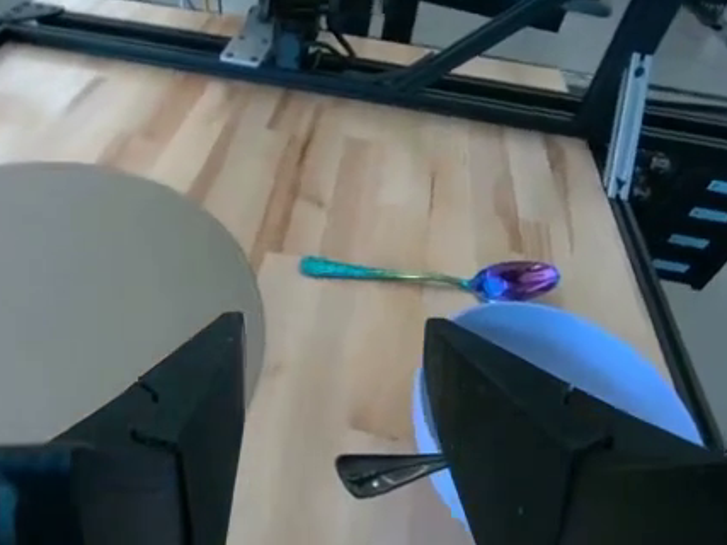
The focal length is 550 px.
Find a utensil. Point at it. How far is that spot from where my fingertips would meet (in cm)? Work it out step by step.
Where the fingertips would meet: at (343, 339), depth: about 11.0 cm
Utensil: at (509, 280), depth: about 43.3 cm
Forward = object depth - fingertip depth = 43.3 - 11.0 = 32.3 cm
Right of the fingertips: about 16.1 cm
Down from the fingertips: about 1.0 cm
Total distance = sqrt(forward^2 + right^2 + down^2) = sqrt(32.3^2 + 16.1^2 + 1.0^2) = 36.1 cm
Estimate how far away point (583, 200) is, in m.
0.552
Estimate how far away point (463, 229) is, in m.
0.507
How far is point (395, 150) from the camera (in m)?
0.590
